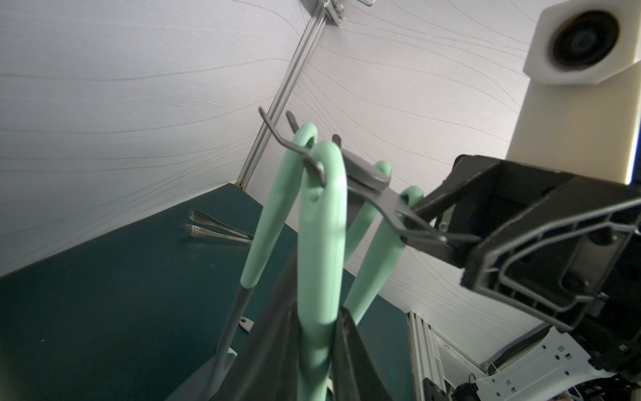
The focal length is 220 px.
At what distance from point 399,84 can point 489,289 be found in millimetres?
620

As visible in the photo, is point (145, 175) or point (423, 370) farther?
point (423, 370)

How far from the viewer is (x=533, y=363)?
37.7 cm

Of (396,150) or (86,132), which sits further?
(396,150)

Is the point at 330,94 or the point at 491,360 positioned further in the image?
the point at 491,360

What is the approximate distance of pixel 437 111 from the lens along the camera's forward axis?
23.37 inches

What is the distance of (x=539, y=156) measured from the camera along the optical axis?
0.411ft

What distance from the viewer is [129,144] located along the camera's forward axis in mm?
371

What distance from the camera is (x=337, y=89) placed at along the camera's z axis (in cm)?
65.3

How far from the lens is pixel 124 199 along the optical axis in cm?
42.7

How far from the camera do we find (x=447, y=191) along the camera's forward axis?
11.3 cm

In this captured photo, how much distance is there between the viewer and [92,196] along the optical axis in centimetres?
36.7

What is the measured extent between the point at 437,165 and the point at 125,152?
702mm

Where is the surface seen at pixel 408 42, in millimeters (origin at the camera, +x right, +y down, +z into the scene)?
(234, -361, 575)

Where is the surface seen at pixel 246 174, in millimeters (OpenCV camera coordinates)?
(-247, -64, 788)

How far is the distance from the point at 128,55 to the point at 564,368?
0.76 metres

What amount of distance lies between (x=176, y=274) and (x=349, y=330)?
0.47 meters

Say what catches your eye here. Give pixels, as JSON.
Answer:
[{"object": "spatula", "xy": [319, 243]}]
